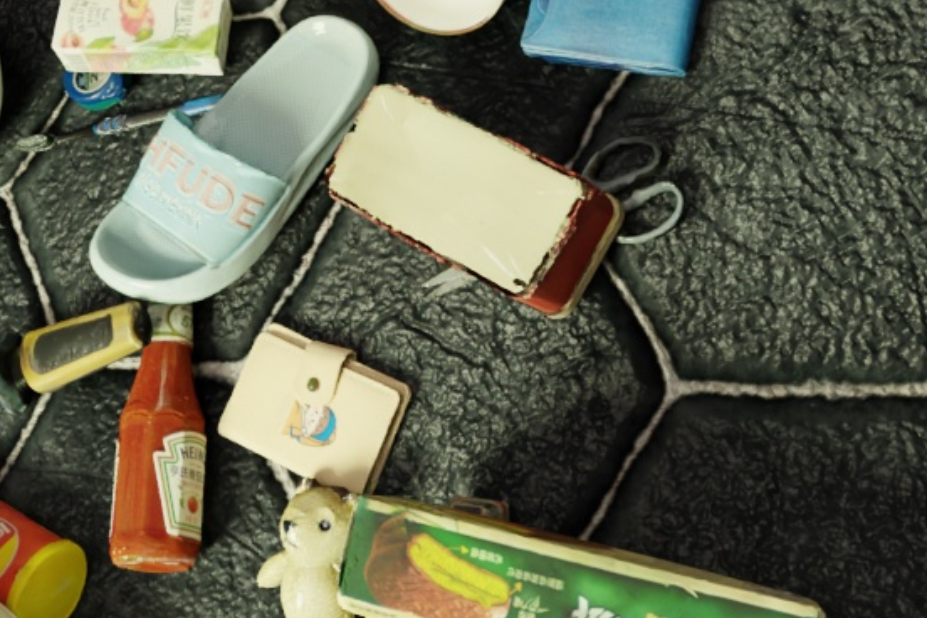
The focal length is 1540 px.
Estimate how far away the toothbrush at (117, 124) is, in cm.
114.0
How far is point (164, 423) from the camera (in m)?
1.004
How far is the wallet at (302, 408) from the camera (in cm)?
99.9
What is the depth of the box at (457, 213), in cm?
94.9
